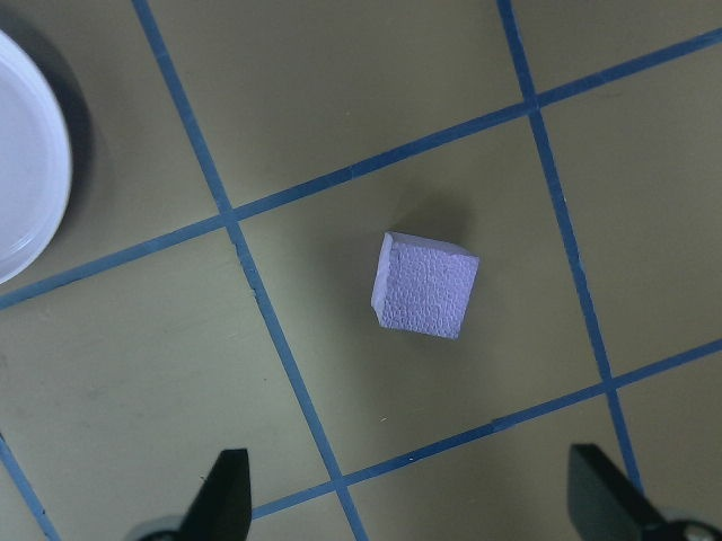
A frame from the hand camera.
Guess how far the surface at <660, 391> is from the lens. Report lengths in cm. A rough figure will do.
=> 44 cm
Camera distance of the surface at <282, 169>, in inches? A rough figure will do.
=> 15 in
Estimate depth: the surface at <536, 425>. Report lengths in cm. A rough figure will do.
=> 44 cm
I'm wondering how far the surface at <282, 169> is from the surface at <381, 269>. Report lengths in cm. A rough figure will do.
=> 11 cm
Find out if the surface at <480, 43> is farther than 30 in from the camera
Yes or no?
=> no
